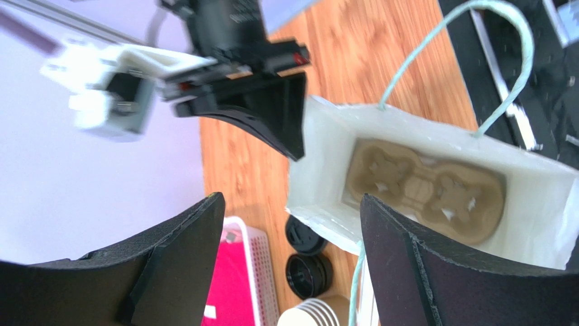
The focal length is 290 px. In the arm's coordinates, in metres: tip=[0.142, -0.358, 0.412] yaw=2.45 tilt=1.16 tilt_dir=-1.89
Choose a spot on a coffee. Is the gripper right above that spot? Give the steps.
Coffee: at (302, 234)
Spot straight below the gripper: (454, 209)
Offset right in the image ≈ -0.226 m
Offset up in the image ≈ -0.044 m
Image right, in the arm's axes = (cos(yaw), sin(yaw)) = (cos(2.45), sin(2.45)) = (-0.770, 0.638)
Image up, in the arm's axes = (-sin(yaw), cos(yaw)) = (-0.638, -0.770)
Move = offset right × image right + offset up × image up = -0.226 × (-0.770, 0.638) + (-0.044) × (-0.638, -0.770) = (0.202, -0.110) m
Target = tip + move = (0.142, -0.358) + (0.202, -0.110) = (0.344, -0.468) m
Distance to move = √(0.202² + (-0.110)²) = 0.230 m
Lined up (within 0.02 m)? 0.230 ≥ 0.02, so no
